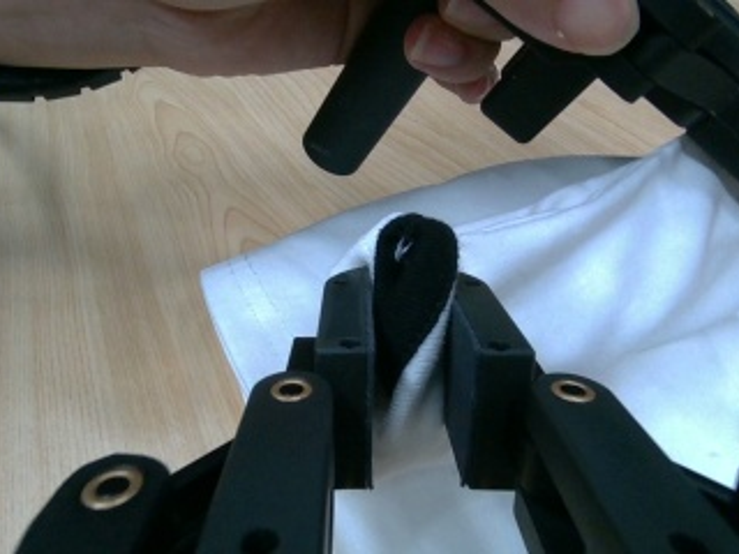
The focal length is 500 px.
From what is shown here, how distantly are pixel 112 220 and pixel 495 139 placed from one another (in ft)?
0.712

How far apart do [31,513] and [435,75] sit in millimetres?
183

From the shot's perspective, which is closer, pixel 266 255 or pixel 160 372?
pixel 160 372

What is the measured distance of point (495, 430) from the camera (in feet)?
0.246

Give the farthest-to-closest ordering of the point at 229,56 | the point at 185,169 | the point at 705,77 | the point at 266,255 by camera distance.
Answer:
the point at 185,169 → the point at 266,255 → the point at 229,56 → the point at 705,77

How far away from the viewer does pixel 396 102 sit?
0.160 meters

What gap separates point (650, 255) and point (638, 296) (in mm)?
11

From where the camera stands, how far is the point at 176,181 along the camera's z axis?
286 mm

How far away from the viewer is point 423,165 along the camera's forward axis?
0.911ft

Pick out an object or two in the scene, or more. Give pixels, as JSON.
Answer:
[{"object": "black band", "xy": [414, 268]}]

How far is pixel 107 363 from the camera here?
196mm

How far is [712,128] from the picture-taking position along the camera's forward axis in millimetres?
120

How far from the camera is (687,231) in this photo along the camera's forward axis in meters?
0.125

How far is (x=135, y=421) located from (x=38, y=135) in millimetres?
267

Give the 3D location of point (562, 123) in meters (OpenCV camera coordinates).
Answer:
(0.113, -0.091, 0.298)

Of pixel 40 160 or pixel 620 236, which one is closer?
pixel 620 236

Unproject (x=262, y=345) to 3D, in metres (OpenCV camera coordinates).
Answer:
(-0.041, 0.026, 0.190)

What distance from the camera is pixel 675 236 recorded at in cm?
12.6
